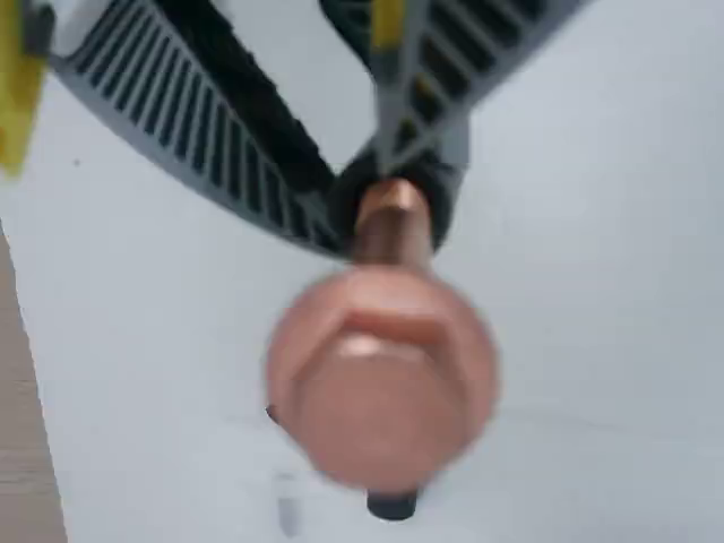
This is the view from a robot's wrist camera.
Q1. Estimate the camera's range to the point at (472, 468). Report lengths in cm.
A1. 33.4 cm

